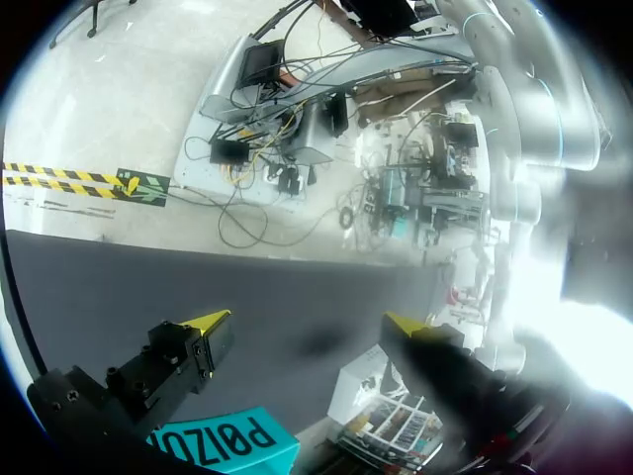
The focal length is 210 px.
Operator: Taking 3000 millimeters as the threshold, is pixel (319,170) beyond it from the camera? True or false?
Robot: False
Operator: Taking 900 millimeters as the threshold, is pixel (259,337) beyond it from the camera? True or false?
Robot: False
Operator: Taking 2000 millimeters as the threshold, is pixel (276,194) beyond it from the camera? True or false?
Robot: False
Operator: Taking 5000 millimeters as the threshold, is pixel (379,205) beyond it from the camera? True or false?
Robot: False
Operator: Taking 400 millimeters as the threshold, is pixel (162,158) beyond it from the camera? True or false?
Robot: True
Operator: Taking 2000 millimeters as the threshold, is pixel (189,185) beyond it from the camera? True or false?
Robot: False
